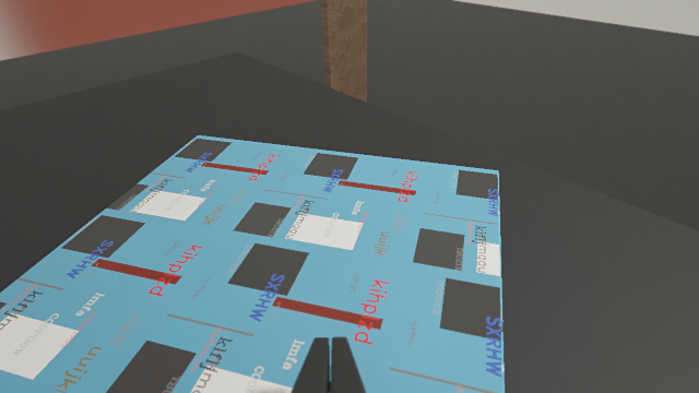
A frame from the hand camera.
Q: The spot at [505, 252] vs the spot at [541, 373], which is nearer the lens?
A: Comparing how far the spot at [505, 252] and the spot at [541, 373] are from the camera, the nearer is the spot at [541, 373].
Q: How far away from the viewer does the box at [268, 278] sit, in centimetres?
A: The box at [268, 278] sits 16.9cm from the camera.
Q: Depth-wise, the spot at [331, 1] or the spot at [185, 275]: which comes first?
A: Comparing how far the spot at [331, 1] and the spot at [185, 275] are from the camera, the nearer is the spot at [185, 275].
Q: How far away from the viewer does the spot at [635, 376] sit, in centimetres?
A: The z-distance from the camera to the spot at [635, 376] is 17.4cm.
